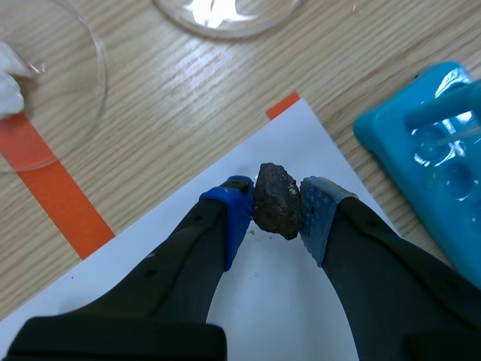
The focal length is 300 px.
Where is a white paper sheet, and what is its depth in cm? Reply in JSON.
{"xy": [276, 306], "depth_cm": 14.9}
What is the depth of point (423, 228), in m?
0.15
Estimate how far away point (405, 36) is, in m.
0.15
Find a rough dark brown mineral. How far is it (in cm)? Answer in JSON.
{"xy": [276, 192], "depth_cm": 13.8}
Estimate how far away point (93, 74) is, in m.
0.15
